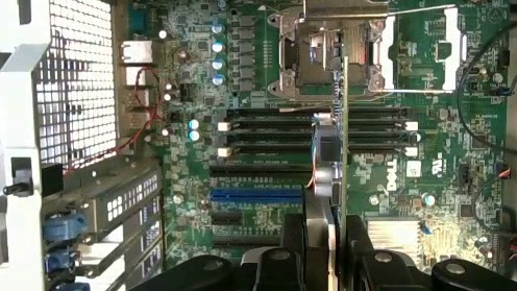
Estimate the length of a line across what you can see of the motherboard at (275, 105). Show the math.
Actual size ≈ 29.9 cm
Endpoints: (131, 105), (505, 105)
Apparent size = 505 - 131 = 374 px
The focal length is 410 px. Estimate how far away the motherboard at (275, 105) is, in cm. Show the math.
Distance from the camera = focal length * actual size / apparent size = 410 * 29.9 / 374 = 32.8 cm
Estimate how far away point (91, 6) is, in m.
0.271
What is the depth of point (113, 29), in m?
0.301
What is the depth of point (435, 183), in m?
0.336
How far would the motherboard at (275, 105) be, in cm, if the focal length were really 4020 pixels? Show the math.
Distance from the camera = focal length * actual size / apparent size = 4020 * 29.9 / 374 = 321.4 cm
